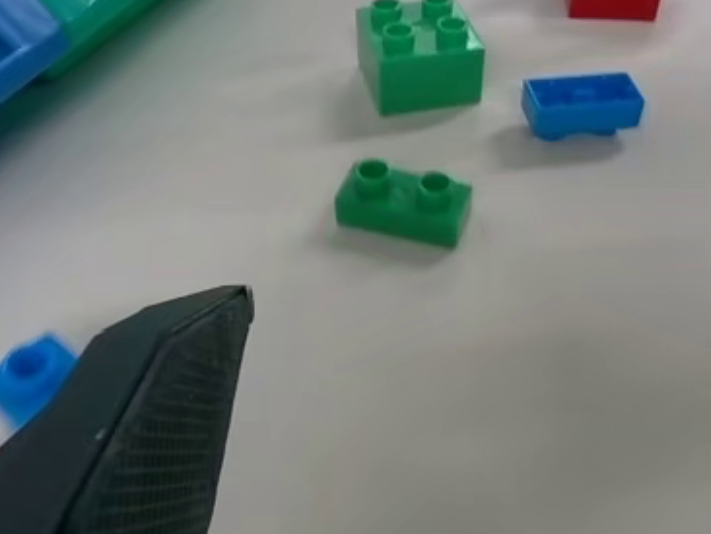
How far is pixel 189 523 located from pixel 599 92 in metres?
0.18

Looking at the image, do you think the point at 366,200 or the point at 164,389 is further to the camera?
the point at 366,200

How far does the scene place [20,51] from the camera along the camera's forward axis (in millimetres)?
202

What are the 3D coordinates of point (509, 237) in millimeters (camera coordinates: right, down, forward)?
(40, -7, 193)

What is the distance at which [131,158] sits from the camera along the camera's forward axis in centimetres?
22.5

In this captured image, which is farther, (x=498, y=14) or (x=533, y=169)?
(x=498, y=14)

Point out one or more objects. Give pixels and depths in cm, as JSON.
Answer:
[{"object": "small blue block", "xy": [26, 375], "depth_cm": 15.2}]

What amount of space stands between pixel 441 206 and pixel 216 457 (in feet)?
0.37

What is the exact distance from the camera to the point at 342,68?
0.25 meters

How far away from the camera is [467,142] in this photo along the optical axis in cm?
22.4

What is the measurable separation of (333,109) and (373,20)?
30mm

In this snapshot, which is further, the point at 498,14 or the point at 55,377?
the point at 498,14

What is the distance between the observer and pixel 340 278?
0.19 meters

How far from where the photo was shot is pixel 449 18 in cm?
22.9

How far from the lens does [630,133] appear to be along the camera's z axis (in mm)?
220

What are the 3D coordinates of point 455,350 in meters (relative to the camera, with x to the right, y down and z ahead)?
(0.022, 0.018, 0.168)

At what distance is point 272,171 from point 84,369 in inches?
5.82

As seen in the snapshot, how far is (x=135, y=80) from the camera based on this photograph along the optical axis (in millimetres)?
253
